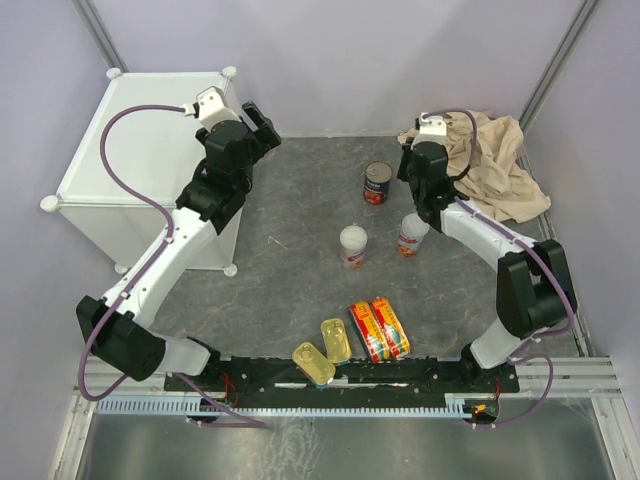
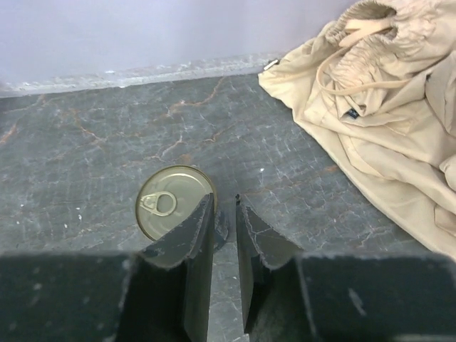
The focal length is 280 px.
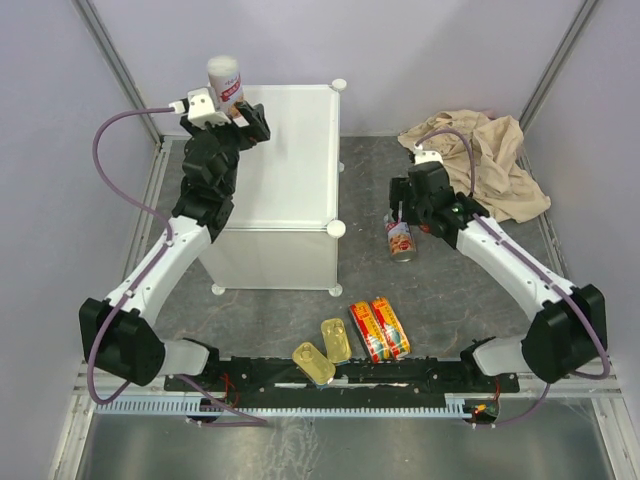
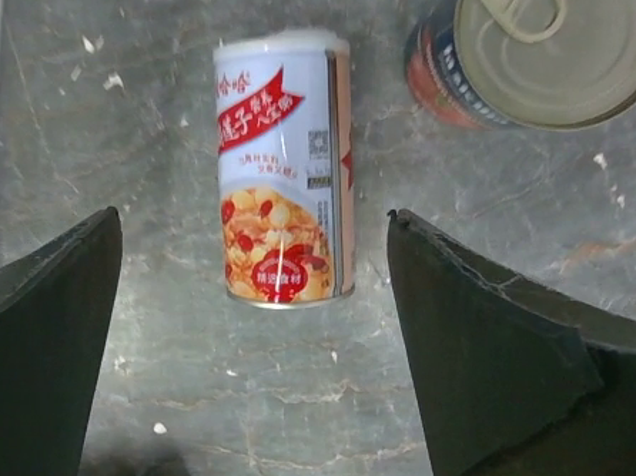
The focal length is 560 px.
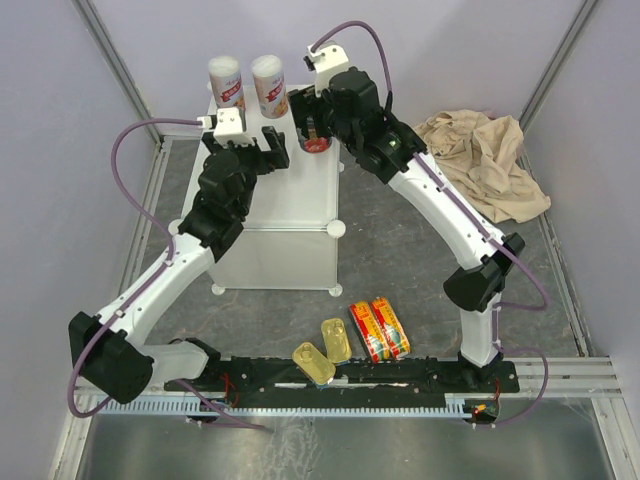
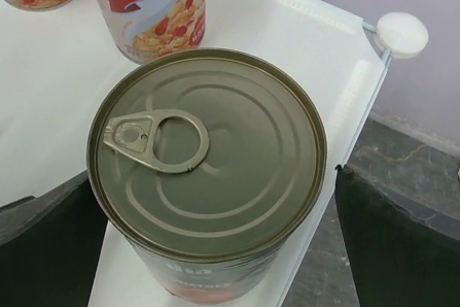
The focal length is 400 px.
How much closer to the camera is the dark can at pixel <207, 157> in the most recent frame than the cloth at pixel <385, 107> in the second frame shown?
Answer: 21.1 centimetres
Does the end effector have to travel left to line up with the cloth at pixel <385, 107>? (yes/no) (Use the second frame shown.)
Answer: no
